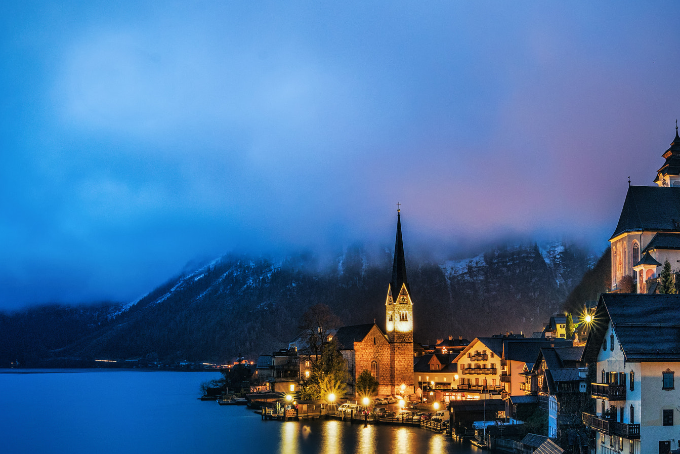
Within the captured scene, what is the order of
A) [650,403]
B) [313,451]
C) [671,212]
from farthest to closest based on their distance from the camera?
[671,212] > [313,451] > [650,403]

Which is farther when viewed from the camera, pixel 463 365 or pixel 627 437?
pixel 463 365

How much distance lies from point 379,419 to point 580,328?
83.6ft

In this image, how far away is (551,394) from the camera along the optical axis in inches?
1816

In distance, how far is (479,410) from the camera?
206ft

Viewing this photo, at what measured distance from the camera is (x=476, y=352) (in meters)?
74.7

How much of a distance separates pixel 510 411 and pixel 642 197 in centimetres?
2840

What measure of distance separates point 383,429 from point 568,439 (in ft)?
109

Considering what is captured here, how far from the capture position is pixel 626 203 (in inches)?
2777

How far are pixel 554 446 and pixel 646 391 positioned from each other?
422 inches

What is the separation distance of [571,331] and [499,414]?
16.6 m

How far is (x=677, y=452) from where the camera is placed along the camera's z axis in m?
23.8

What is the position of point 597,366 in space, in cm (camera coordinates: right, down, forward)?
(1473, 799, 3624)

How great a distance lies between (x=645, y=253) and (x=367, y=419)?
36.0m

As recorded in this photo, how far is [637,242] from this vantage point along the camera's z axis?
6751cm

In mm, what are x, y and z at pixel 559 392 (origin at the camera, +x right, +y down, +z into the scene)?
(15072, 11348, 43452)

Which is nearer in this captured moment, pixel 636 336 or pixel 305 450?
pixel 636 336

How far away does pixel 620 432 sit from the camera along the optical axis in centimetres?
3130

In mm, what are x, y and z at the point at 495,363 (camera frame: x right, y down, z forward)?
(17797, 15579, 72811)

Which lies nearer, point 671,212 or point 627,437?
point 627,437

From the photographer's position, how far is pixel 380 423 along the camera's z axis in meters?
73.7

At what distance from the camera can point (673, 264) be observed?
64645 millimetres

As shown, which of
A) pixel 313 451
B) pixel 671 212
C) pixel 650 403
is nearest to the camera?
pixel 650 403
